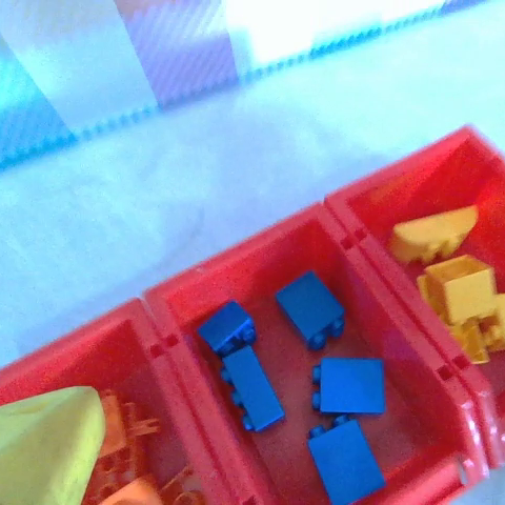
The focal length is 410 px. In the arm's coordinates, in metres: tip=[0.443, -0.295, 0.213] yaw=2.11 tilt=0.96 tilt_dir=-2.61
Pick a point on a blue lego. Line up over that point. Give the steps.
Blue lego: at (308, 304)
Where the gripper would land: (305, 454)
Error right in the image ≈ 0.003 m
Error up in the image ≈ 0.088 m
Image right, in the arm's axes = (cos(yaw), sin(yaw)) = (cos(2.11), sin(2.11)) = (-0.513, 0.858)
Image up, in the arm's axes = (-sin(yaw), cos(yaw)) = (-0.858, -0.513)
Move = error right × image right + error up × image up = 0.003 × (-0.513, 0.858) + 0.088 × (-0.858, -0.513) = (-0.077, -0.043) m
New position = tip + move = (0.443, -0.295) + (-0.077, -0.043) = (0.366, -0.338) m
Length of the move = √((-0.077)² + (-0.043)²) = 0.088 m
Already lined up (within 0.02 m)? 0.088 ≥ 0.02, so no
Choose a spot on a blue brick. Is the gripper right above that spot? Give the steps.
Blue brick: at (350, 476)
Where the gripper would land: (305, 454)
Error right in the image ≈ 0.025 m
Error up in the image ≈ -0.013 m
Image right, in the arm's axes = (cos(yaw), sin(yaw)) = (cos(2.11), sin(2.11)) = (-0.513, 0.858)
Image up, in the arm's axes = (-sin(yaw), cos(yaw)) = (-0.858, -0.513)
Move = error right × image right + error up × image up = 0.025 × (-0.513, 0.858) + (-0.013) × (-0.858, -0.513) = (-0.002, 0.028) m
New position = tip + move = (0.443, -0.295) + (-0.002, 0.028) = (0.441, -0.267) m
Length of the move = √((-0.002)² + 0.028²) = 0.028 m
Lined up (within 0.02 m)? 0.028 ≥ 0.02, so no
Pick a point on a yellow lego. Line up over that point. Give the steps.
Yellow lego: at (426, 237)
Where the gripper would land: (305, 454)
Error right in the image ≈ 0.087 m
Error up in the image ≈ 0.138 m
Image right, in the arm's axes = (cos(yaw), sin(yaw)) = (cos(2.11), sin(2.11)) = (-0.513, 0.858)
Image up, in the arm's axes = (-sin(yaw), cos(yaw)) = (-0.858, -0.513)
Move = error right × image right + error up × image up = 0.087 × (-0.513, 0.858) + 0.138 × (-0.858, -0.513) = (-0.163, 0.004) m
New position = tip + move = (0.443, -0.295) + (-0.163, 0.004) = (0.280, -0.291) m
Length of the move = √((-0.163)² + 0.004²) = 0.163 m
Already lined up (within 0.02 m)? 0.163 ≥ 0.02, so no
